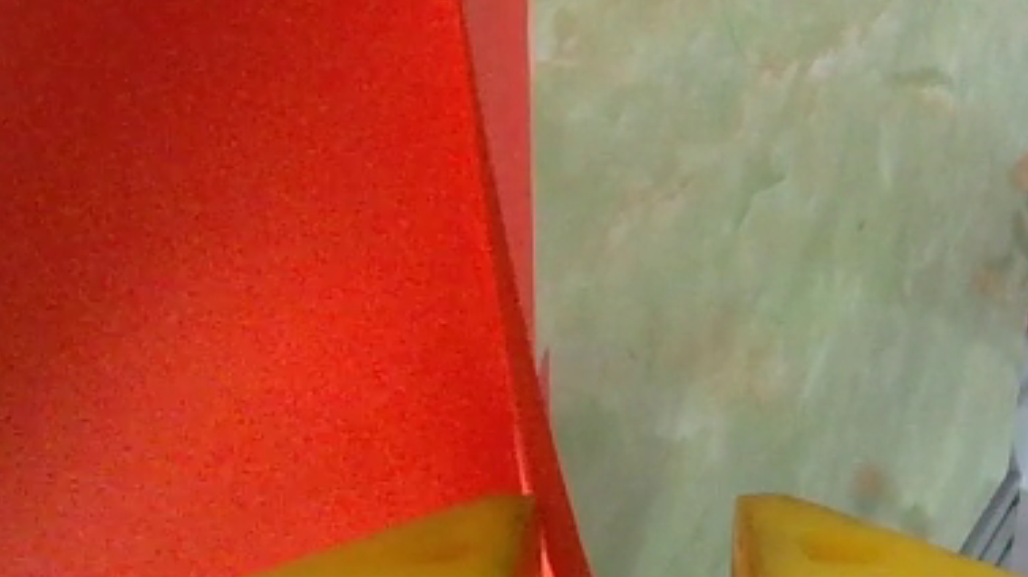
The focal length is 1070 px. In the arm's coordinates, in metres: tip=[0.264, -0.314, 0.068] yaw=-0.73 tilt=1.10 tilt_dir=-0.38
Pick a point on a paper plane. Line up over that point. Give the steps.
Paper plane: pixel (104, 175)
Going straight down, the gripper lands at: (239, 364)
Gap right in the picture ≈ -0.014 m
Gap up in the picture ≈ 0.025 m
Picture right, in the arm's axes = (cos(yaw), sin(yaw)) = (cos(-0.73), sin(-0.73)) = (0.745, -0.667)
Picture up, in the arm's axes = (-sin(yaw), cos(yaw)) = (0.667, 0.745)
Move = gap right × picture right + gap up × picture up = -0.014 × (0.745, -0.667) + 0.025 × (0.667, 0.745) = (0.006, 0.028) m
New position = tip + move = (0.264, -0.314) + (0.006, 0.028) = (0.270, -0.286) m
Length of the move = √(0.006² + 0.028²) = 0.029 m
Already lined up (within 0.02 m)? 0.029 ≥ 0.02, so no
